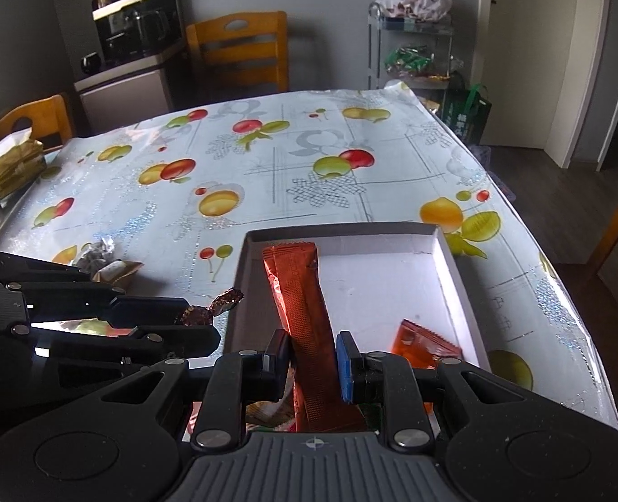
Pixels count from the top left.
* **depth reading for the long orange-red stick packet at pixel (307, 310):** 15.3cm.
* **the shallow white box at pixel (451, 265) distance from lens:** 28.3cm.
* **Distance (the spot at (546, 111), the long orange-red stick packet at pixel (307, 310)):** 245.4cm.
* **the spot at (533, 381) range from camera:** 22.1cm.
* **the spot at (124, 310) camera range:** 16.1cm.
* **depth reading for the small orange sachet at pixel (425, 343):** 24.9cm.
